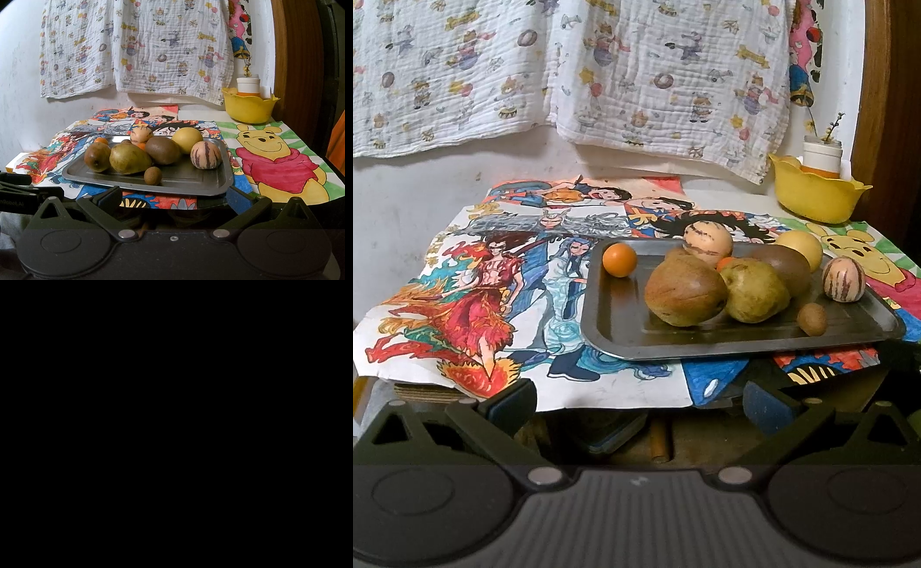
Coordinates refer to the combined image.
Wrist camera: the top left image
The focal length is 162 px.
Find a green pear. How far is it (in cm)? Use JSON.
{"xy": [129, 159], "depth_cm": 24.5}
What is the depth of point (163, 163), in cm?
28.0
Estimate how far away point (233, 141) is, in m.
0.38
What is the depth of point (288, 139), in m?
0.38
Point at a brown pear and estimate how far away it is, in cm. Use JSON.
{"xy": [97, 156], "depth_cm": 24.1}
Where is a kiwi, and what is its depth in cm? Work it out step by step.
Pixel: (163, 150)
Endpoints: (152, 136), (173, 163)
Apparent size = sqrt((173 - 152)**2 + (163 - 136)**2) = 34 px
Real size ~ 6.2 cm
Distance from the camera = focal length * real size / apparent size = 162 * 6.2 / 34 = 29.5 cm
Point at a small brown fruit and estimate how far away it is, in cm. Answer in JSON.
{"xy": [152, 176], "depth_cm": 23.0}
